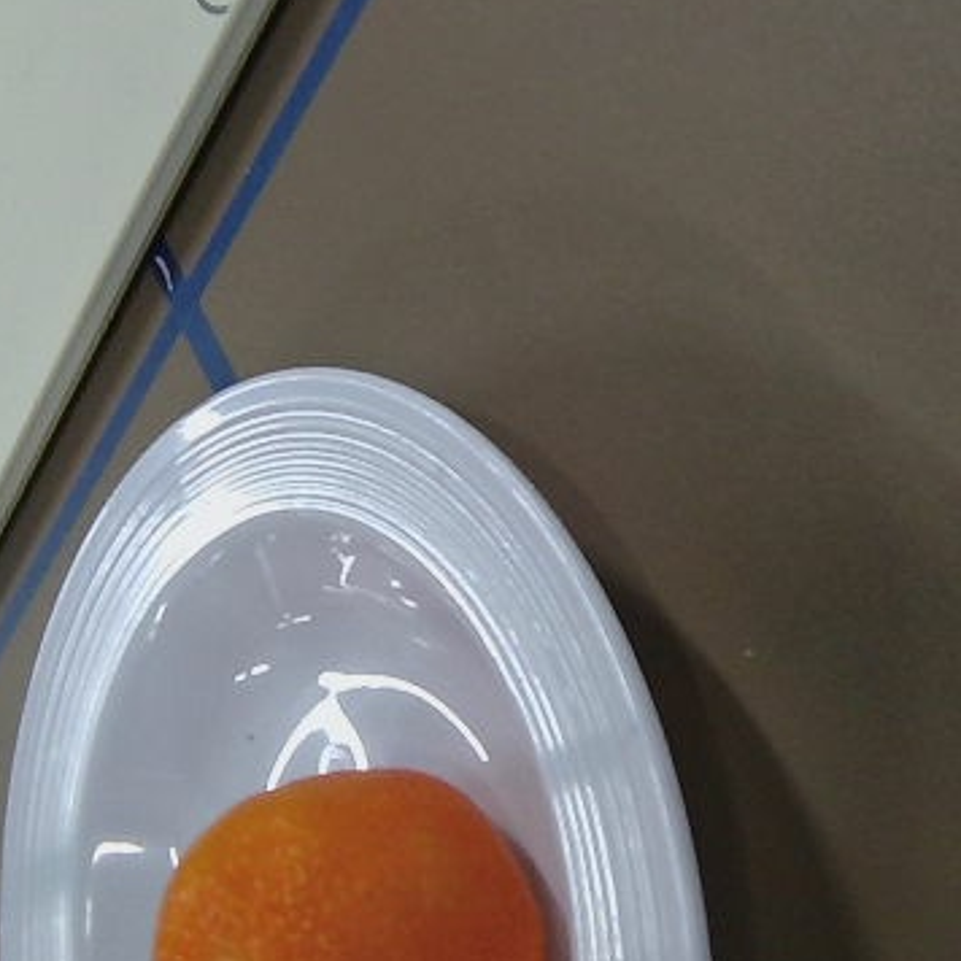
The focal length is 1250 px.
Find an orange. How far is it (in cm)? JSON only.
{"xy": [352, 932], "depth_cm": 19.0}
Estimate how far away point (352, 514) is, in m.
0.24
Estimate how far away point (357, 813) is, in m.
0.21
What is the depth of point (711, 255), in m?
0.23
